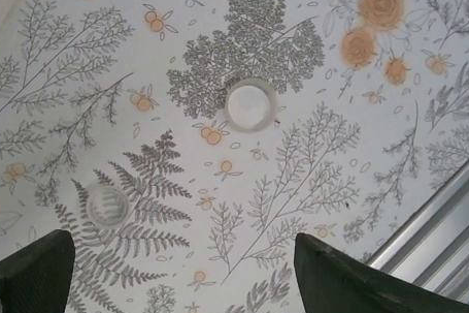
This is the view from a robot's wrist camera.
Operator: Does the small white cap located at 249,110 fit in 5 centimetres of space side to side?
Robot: yes
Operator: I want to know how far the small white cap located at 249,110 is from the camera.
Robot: That's 12.5 inches.
